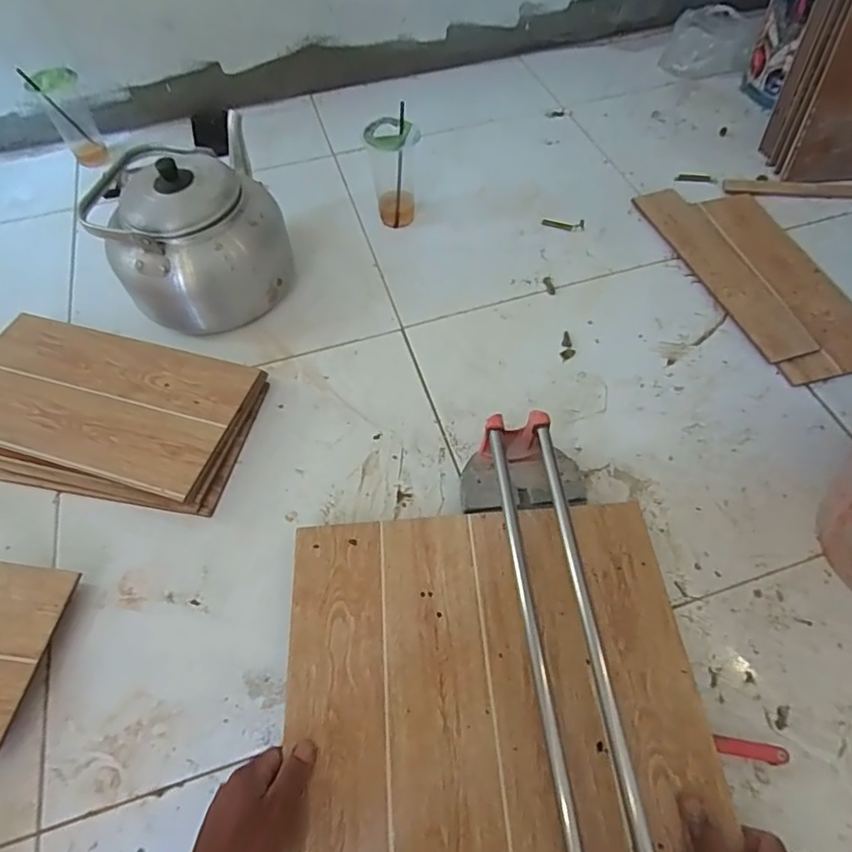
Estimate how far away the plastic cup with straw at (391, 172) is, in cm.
93.2
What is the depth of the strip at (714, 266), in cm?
87.7
